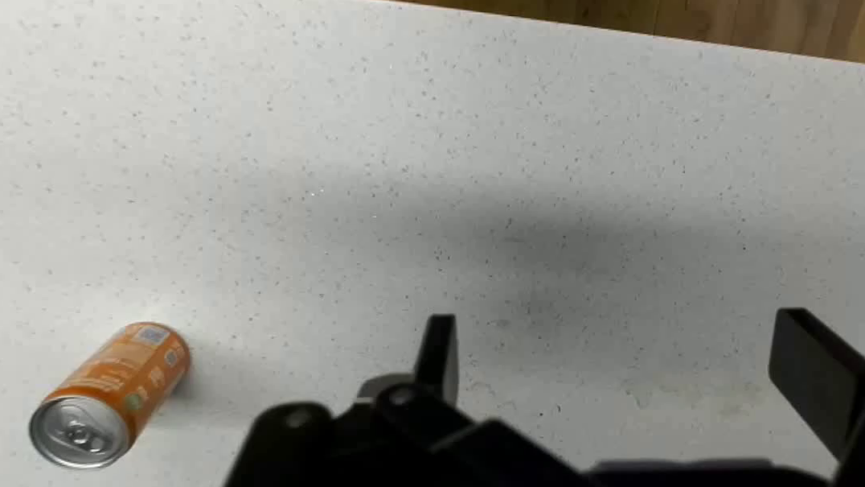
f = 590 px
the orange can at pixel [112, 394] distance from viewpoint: 35.9 centimeters.
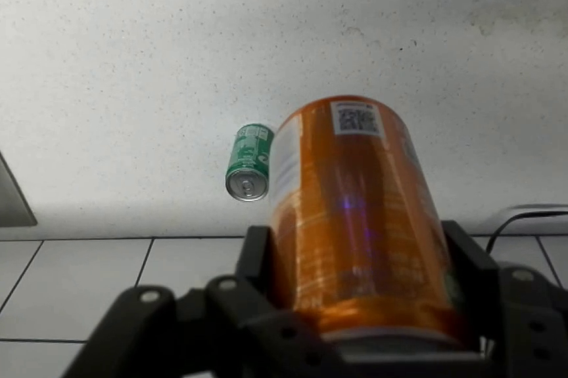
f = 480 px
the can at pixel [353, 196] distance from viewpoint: 14.1 centimeters.
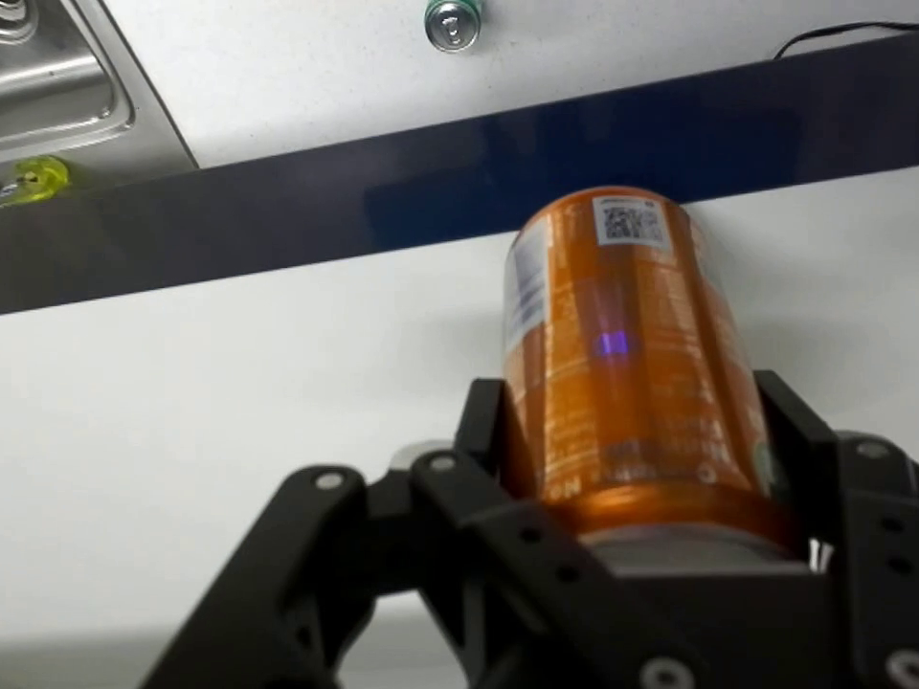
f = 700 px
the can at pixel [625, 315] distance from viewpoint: 14.6 centimeters.
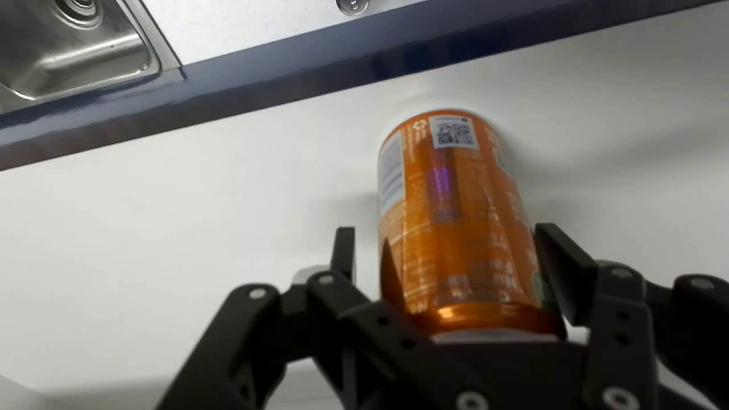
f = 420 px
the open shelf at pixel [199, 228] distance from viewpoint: 22.9 centimeters.
